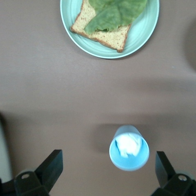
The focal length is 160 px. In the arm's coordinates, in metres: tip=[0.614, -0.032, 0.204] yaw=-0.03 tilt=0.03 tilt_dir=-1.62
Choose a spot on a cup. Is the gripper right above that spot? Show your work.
Cup: at (129, 148)
Going straight down, the gripper lands at: (115, 115)
Offset right in the image ≈ 0.031 m
Offset up in the image ≈ -0.063 m
Image right, in the arm's axes = (cos(yaw), sin(yaw)) = (cos(-0.03), sin(-0.03)) = (1.000, -0.030)
Image up, in the arm's axes = (-sin(yaw), cos(yaw)) = (0.030, 1.000)
Move = offset right * image right + offset up * image up = 0.031 * (1.000, -0.030) + (-0.063) * (0.030, 1.000) = (0.029, -0.064) m
Goal = tip + move = (0.614, -0.032) + (0.029, -0.064) = (0.643, -0.096) m
Distance to move = sqrt(0.029^2 + (-0.064)^2) = 0.070 m
Lined up (within 0.02 m)? 0.070 >= 0.02, so no
